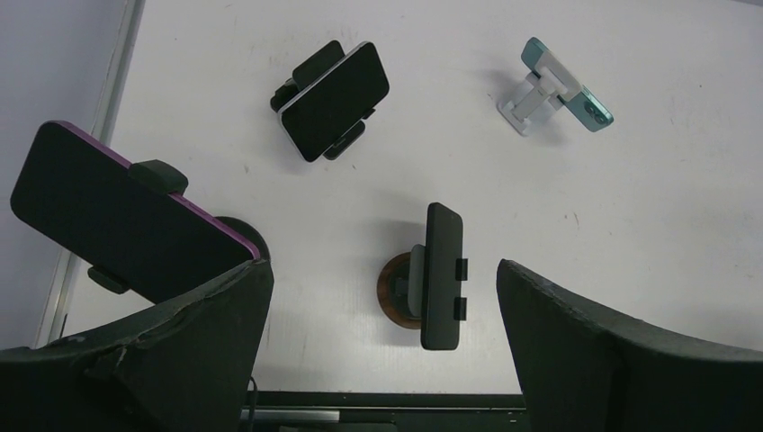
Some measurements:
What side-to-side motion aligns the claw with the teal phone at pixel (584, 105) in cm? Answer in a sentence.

The TCP must translate sideways to align with the teal phone at pixel (584, 105), by 24.6cm right.

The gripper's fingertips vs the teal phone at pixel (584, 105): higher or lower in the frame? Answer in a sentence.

In the frame, the gripper's fingertips appear lower than the teal phone at pixel (584, 105).

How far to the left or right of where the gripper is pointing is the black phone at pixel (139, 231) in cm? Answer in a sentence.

Compared with the fingertips, the black phone at pixel (139, 231) sits off to the side by 14.8cm left.

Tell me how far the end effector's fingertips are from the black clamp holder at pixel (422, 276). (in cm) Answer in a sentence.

The separation between the fingertips and the black clamp holder at pixel (422, 276) measures 23.4cm.

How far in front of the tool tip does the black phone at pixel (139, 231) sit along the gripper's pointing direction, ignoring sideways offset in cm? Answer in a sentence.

In the gripper's forward direction, the gap from the tips to the black phone at pixel (139, 231) measures 6.2cm.

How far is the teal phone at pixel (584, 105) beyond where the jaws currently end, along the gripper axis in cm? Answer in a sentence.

Measured along the approach axis, the fingertips are short of the teal phone at pixel (584, 105) by 33.9cm.

